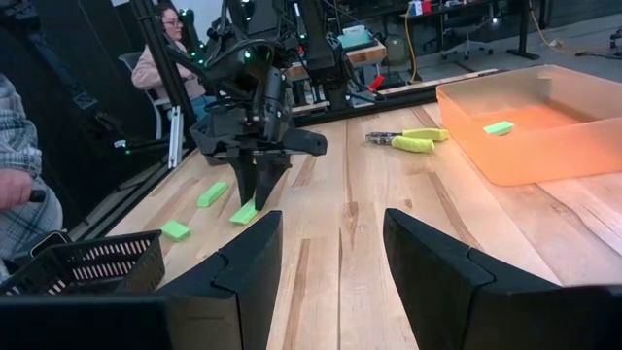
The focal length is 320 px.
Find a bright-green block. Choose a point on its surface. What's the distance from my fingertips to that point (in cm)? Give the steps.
Where the fingertips would meet: pixel (341, 230), depth ≈ 10.9 cm
Bright-green block: pixel (243, 217), depth ≈ 42.9 cm
Ahead = object depth - fingertip depth = 42.9 - 10.9 = 32.0 cm
Right of the fingertips ≈ -10.1 cm
Down from the fingertips ≈ 3.7 cm
Total distance = √(ahead² + right² + down²) = √(32.0² + (-10.1)² + 3.7²) = 33.8 cm
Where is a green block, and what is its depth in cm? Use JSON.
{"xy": [217, 190], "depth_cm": 52.5}
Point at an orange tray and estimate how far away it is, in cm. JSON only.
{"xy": [560, 103], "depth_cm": 51.4}
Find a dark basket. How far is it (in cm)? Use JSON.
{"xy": [115, 263], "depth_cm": 36.6}
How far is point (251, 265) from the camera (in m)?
0.069
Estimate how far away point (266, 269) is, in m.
0.080
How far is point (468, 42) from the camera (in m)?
4.378
